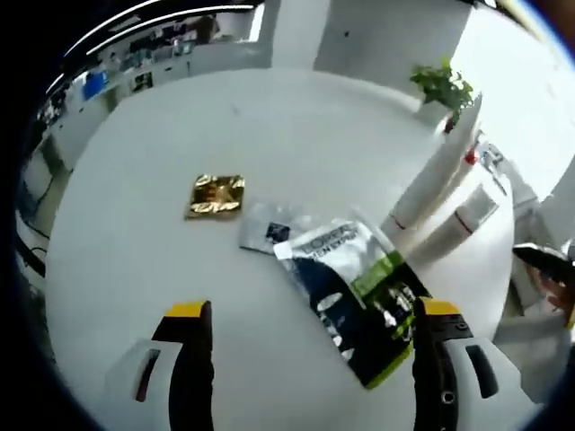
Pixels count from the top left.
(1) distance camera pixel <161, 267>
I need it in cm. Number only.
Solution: 13.4
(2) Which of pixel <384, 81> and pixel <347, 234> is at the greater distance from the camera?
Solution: pixel <384, 81>
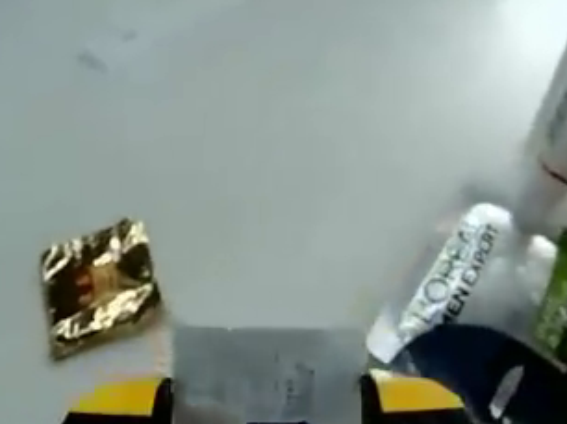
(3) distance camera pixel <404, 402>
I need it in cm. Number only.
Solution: 8.2
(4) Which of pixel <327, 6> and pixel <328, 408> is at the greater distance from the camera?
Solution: pixel <327, 6>
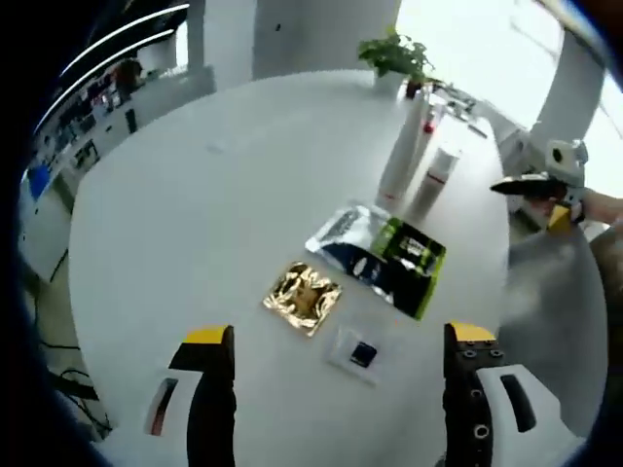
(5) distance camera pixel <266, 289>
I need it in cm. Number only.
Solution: 20.5
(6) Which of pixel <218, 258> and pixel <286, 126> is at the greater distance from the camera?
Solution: pixel <286, 126>
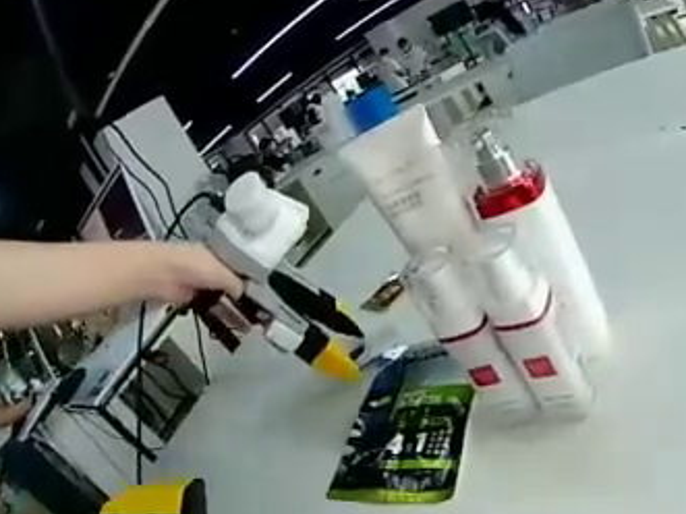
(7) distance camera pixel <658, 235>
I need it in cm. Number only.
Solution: 28.3
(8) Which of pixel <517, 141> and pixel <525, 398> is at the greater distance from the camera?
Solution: pixel <517, 141>
